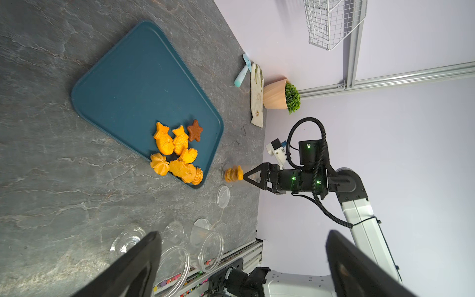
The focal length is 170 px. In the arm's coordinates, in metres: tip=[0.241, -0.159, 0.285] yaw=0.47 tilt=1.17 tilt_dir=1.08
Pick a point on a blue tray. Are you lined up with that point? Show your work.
Blue tray: pixel (139, 89)
Going straight down, the gripper lands at: (59, 197)
Gap right in the image ≈ 0.088 m
Gap up in the image ≈ 0.165 m
Image right, in the arm's axes = (cos(yaw), sin(yaw)) = (cos(0.47), sin(0.47)) = (0.892, 0.453)
Image up, in the arm's axes = (-sin(yaw), cos(yaw)) = (-0.453, 0.892)
Move = gap right * image right + gap up * image up = 0.088 * (0.892, 0.453) + 0.165 * (-0.453, 0.892) = (0.004, 0.187) m
Target = tip + move = (0.241, -0.159) + (0.004, 0.187) = (0.245, 0.028) m
Length of the move = sqrt(0.004^2 + 0.187^2) = 0.187 m
Lined up (within 0.02 m)? 0.187 >= 0.02, so no
